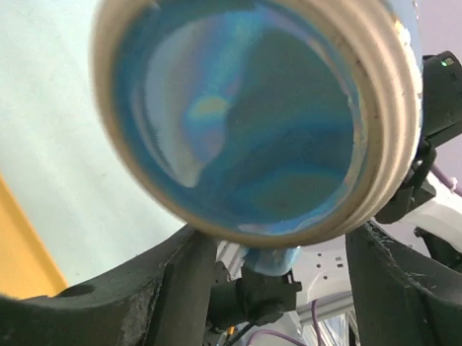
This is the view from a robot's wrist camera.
claw tip to the yellow tray seen at column 8, row 261 distance	31.0 centimetres
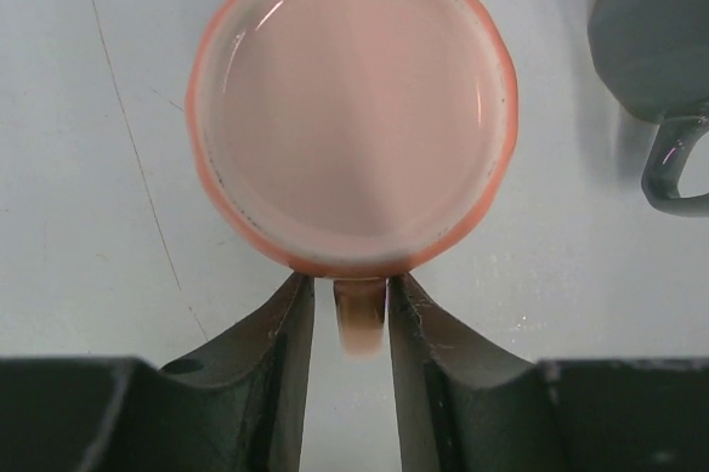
claw tip to the salmon-pink ceramic mug seen at column 350, row 103 distance	6.3 centimetres
